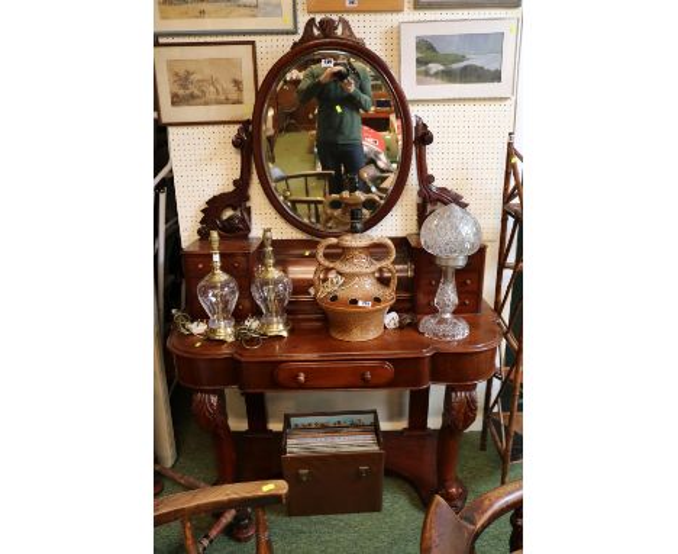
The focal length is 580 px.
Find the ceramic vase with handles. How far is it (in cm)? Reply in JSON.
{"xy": [354, 286], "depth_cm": 200.5}
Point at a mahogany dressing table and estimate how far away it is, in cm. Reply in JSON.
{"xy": [307, 318], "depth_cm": 217.1}
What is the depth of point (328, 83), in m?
2.14
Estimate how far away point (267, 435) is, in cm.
258.3
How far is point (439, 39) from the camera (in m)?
2.11
